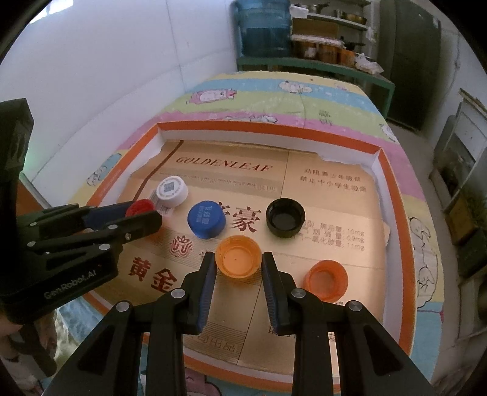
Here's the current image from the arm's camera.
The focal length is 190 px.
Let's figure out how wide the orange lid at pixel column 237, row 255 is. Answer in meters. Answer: The orange lid at pixel column 237, row 255 is approximately 0.029 m in width.
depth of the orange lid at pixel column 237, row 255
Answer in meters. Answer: In this image, the depth of the orange lid at pixel column 237, row 255 is roughly 0.120 m.
